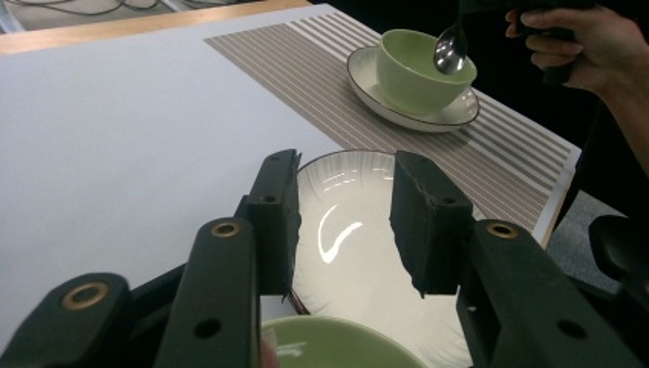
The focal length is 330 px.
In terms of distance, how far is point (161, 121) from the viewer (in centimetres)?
32.0

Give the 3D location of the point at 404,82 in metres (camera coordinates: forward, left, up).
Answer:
(0.366, -0.089, 0.112)

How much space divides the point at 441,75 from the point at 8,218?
447 mm

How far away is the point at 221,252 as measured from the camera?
0.221 feet

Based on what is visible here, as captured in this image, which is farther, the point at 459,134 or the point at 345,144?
the point at 459,134

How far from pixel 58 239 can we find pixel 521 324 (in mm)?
271

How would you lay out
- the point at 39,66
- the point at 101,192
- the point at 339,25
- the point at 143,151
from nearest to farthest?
the point at 101,192 < the point at 143,151 < the point at 39,66 < the point at 339,25

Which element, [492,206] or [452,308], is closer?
[452,308]

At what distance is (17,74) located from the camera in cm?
31.8

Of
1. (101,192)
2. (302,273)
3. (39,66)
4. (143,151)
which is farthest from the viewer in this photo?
(39,66)

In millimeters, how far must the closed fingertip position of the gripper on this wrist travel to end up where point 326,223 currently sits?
164

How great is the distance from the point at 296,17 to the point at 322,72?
173 millimetres

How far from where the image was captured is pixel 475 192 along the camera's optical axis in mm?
356

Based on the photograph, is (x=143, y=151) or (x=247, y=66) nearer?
(x=143, y=151)

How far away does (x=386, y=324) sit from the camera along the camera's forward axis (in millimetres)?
222

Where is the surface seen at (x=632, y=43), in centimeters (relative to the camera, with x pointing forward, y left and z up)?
(31.0, -29.0, 13.1)

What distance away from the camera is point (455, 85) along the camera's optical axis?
14.58 inches

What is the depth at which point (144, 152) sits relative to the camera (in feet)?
0.949

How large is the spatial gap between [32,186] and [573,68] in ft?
1.679

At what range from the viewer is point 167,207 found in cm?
25.9

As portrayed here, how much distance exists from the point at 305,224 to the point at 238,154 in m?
0.107

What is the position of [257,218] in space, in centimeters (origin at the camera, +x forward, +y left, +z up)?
(8.1, 1.6, -0.8)

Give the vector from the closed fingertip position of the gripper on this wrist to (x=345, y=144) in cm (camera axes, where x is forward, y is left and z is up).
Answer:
(25.3, -1.8, 3.7)

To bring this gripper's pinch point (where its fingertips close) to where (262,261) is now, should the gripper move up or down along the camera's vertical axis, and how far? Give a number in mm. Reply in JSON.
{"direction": "down", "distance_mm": 24}

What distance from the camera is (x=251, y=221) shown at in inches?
3.16

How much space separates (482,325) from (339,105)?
0.362m

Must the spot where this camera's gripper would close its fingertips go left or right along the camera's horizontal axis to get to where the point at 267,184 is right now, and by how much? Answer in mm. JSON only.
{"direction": "left", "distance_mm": 20}
